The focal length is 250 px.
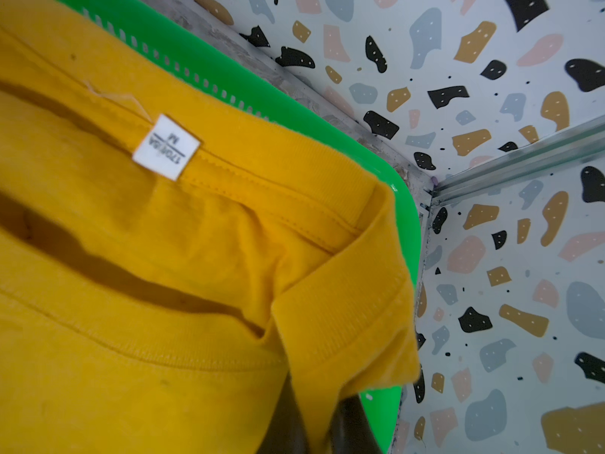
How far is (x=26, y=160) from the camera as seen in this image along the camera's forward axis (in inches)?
3.42

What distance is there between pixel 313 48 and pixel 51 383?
356mm

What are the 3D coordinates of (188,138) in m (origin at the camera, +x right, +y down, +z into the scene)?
(-0.040, -0.029, 0.093)

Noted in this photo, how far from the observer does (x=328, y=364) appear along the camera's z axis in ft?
0.242

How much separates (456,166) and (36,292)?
470 mm

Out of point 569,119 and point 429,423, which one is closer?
point 569,119

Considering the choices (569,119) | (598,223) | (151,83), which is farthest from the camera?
(569,119)

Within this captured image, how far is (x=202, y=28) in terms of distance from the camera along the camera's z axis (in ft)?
0.990

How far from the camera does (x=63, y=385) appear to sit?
9.2 cm

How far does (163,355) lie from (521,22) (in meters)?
0.358

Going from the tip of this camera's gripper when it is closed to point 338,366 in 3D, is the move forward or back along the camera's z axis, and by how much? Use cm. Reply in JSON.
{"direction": "back", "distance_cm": 2.2}

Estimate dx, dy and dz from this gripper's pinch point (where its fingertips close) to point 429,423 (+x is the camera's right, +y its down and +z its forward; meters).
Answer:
(0.162, 0.194, 0.233)

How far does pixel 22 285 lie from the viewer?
88mm

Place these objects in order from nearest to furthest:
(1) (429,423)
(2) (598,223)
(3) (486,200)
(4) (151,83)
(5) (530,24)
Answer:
(4) (151,83)
(5) (530,24)
(2) (598,223)
(1) (429,423)
(3) (486,200)

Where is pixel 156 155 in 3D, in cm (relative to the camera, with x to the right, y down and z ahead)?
(-5.1, -2.3, 9.3)

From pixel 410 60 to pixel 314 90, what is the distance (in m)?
0.131

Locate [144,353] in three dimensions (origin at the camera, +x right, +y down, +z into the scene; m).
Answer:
(-0.057, 0.042, 0.096)

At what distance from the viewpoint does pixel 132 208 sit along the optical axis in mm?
90

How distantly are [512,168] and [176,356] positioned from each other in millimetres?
420

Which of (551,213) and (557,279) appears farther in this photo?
(551,213)

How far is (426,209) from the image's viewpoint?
1.360 feet

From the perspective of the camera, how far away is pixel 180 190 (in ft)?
0.311

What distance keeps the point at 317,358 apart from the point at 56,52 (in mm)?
126

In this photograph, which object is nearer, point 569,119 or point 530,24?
point 530,24

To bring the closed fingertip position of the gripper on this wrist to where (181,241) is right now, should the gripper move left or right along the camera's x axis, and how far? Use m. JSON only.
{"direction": "left", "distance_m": 0.050}

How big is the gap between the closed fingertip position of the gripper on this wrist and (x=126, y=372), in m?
0.070

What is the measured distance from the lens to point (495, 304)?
12.25 inches
